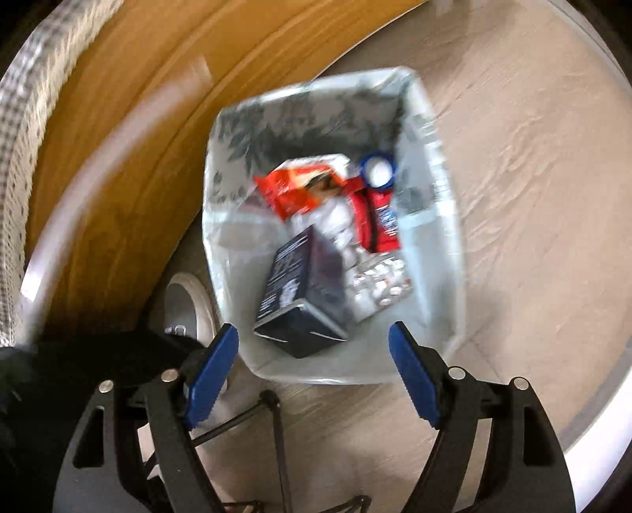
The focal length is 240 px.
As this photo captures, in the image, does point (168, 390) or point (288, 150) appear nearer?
point (168, 390)

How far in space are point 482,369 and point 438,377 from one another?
1.134ft

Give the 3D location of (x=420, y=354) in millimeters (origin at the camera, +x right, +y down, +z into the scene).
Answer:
(42, 36, 83)

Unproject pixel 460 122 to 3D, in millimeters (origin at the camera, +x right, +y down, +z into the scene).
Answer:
(238, -225, 293)

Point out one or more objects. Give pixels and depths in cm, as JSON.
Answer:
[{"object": "small bin", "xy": [227, 237], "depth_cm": 22.2}, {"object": "dark blue pet-supplement box", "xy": [300, 292], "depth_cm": 19.2}, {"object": "red wrapper", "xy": [381, 221], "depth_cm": 30.7}, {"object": "orange packet", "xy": [296, 186], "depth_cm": 27.7}]

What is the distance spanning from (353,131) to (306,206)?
0.11 m

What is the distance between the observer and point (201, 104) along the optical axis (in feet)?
0.71

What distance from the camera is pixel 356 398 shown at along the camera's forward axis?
1.185ft

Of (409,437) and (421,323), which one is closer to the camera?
(421,323)

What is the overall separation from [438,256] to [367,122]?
0.16 metres

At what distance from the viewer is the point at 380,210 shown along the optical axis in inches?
12.19

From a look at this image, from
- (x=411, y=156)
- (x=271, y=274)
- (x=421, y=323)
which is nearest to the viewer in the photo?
(x=411, y=156)

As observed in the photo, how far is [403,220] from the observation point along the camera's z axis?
0.24 meters

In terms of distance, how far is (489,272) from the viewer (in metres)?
0.29

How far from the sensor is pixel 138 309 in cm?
43.0

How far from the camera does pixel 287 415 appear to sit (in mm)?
402

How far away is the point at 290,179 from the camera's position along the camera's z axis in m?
0.28

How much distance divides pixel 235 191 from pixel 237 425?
495 millimetres
